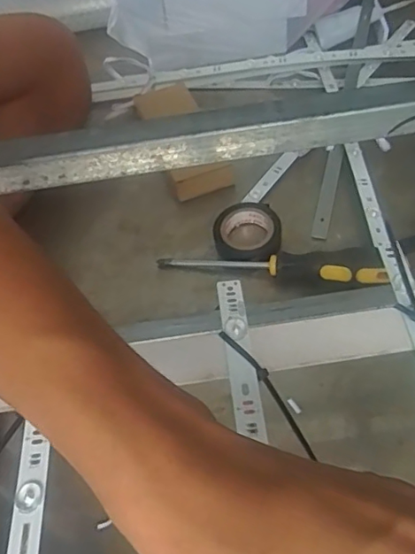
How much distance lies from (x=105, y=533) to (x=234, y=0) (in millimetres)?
543

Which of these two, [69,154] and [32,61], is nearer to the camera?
[69,154]

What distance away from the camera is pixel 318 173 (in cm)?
52.2

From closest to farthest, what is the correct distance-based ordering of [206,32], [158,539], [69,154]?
[158,539]
[69,154]
[206,32]

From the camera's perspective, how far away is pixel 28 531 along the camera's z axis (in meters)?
0.256

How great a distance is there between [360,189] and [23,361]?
1.235ft

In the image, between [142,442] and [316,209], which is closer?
[142,442]

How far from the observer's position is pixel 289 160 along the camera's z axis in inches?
20.58

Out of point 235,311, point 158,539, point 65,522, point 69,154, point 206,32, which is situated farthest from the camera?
point 206,32

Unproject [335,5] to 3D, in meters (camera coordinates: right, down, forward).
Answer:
(0.154, -0.326, 0.630)

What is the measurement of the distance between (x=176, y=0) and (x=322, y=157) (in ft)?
0.833

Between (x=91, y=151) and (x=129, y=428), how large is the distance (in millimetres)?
150

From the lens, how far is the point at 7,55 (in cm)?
50.8

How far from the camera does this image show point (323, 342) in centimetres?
30.0

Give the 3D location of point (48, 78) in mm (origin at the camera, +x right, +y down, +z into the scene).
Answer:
(-154, -192, 518)

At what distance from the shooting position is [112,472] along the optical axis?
163mm

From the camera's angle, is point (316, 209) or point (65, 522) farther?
point (316, 209)

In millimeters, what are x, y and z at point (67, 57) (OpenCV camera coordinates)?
(-136, -214, 523)

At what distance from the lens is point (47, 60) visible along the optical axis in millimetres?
517

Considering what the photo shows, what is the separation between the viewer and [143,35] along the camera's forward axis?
0.623m

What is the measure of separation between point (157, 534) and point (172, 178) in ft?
1.252

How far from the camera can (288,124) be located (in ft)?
0.855

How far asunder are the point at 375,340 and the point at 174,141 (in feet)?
0.504
